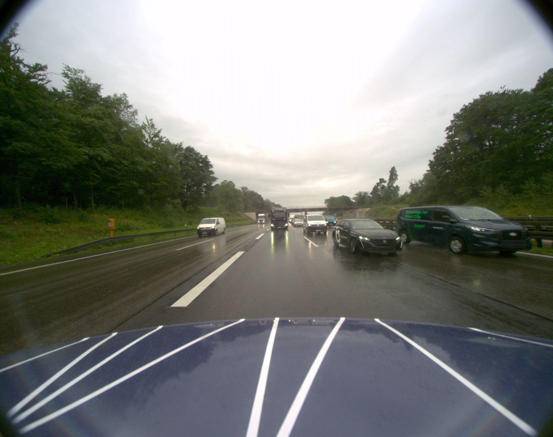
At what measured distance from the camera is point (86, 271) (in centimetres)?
711

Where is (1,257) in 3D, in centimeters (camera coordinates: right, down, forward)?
(-1297, 175, 913)

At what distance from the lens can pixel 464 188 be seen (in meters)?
44.8

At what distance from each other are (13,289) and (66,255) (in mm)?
6892

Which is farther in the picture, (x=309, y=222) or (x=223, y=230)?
(x=223, y=230)

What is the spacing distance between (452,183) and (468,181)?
680 centimetres

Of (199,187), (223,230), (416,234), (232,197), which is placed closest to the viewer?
(416,234)

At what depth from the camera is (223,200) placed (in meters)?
66.7

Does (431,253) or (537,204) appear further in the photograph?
(537,204)

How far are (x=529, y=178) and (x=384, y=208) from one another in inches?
1622

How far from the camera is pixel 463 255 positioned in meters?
7.77

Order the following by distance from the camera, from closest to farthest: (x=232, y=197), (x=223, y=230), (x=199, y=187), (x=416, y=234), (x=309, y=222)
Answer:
(x=416, y=234) → (x=309, y=222) → (x=223, y=230) → (x=199, y=187) → (x=232, y=197)

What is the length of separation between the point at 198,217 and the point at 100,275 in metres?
34.1

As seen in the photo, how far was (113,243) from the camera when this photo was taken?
1439 centimetres

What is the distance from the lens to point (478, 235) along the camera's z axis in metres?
7.21

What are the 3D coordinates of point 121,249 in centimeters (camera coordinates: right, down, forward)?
(-1091, 198, 1353)

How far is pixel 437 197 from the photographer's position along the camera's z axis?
61943 mm

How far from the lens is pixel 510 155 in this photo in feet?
123

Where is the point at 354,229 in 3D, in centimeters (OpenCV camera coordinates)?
(425, 49, 1076)

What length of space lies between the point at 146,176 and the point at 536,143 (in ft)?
206

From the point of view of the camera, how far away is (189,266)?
7.27 metres

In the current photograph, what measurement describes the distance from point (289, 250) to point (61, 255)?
1239cm

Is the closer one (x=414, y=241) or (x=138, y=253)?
(x=414, y=241)
